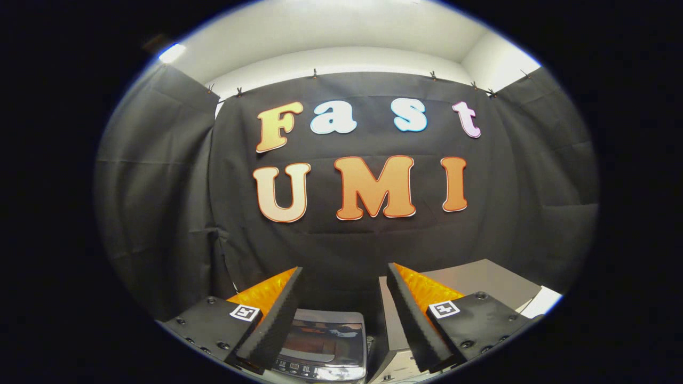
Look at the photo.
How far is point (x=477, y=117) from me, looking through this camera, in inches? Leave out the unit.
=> 29.1
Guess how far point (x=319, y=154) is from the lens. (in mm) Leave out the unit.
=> 819
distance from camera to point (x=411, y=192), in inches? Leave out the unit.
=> 30.1
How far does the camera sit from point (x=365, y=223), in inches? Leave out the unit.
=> 30.4
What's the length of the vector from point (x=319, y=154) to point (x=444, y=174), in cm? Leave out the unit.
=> 63.4
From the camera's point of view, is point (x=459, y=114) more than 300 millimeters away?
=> yes
